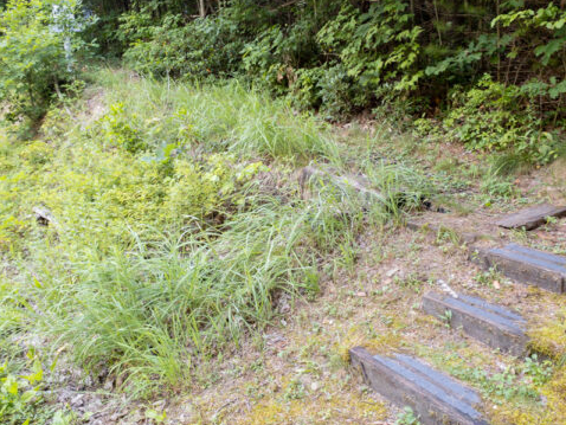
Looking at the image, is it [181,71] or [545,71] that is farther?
[181,71]

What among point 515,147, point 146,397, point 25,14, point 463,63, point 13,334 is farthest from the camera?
point 25,14

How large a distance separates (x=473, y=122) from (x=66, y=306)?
13.5ft

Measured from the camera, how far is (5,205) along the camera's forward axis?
5.23m

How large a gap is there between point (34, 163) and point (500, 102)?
20.3 ft

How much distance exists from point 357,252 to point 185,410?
58.1 inches

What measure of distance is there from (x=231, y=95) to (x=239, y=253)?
351 centimetres

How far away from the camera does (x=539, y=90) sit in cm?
394

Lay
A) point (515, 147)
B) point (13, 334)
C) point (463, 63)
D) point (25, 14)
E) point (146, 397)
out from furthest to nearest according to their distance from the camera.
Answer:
point (25, 14)
point (463, 63)
point (515, 147)
point (13, 334)
point (146, 397)

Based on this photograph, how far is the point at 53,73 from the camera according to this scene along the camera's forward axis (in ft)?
25.9

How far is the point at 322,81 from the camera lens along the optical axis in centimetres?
583

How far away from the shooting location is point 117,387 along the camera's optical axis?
257 centimetres

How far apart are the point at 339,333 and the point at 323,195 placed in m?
1.29

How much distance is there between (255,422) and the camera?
2.09 meters

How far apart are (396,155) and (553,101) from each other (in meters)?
1.66

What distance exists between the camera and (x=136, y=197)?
13.0 feet

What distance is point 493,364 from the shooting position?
1.95 meters

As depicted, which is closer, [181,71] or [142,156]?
[142,156]

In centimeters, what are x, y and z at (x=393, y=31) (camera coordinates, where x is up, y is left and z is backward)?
(214, -131, -509)

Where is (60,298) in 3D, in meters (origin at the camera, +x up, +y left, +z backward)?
(-0.61, 1.58, -3.17)

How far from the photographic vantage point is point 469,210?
322 cm

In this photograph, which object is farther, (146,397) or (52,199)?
(52,199)

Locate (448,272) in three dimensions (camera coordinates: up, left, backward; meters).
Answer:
(-0.37, -1.01, -2.63)
